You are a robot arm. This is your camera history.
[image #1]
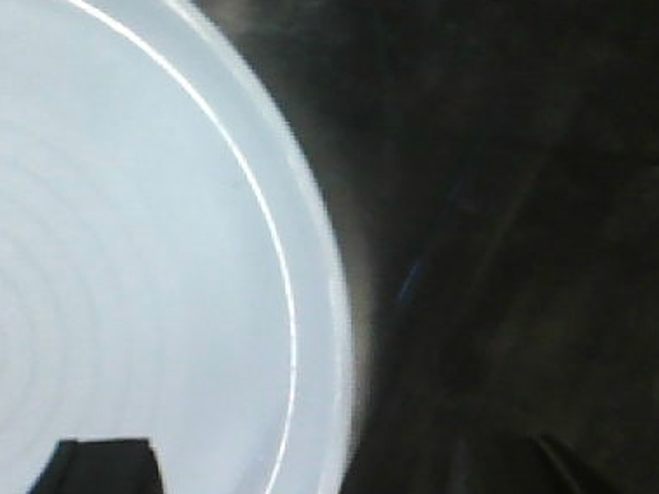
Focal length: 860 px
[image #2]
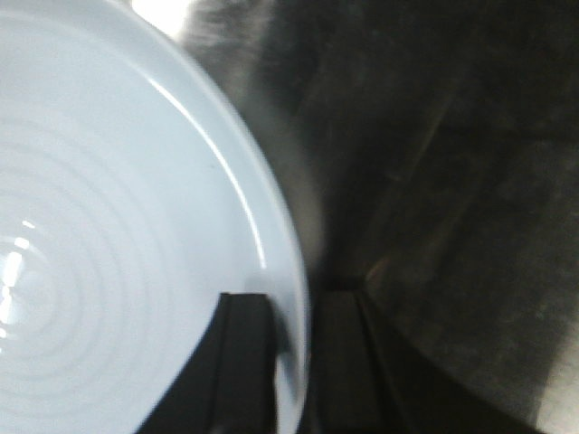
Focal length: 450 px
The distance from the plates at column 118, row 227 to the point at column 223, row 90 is 0.051 meters.
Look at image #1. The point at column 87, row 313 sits 0.187 meters from the camera.
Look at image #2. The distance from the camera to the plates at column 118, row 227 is 0.133 meters.
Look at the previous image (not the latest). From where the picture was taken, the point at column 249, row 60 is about 0.189 meters away.
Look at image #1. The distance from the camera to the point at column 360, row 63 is 0.187 meters.
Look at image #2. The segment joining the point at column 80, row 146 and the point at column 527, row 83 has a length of 0.124 meters.
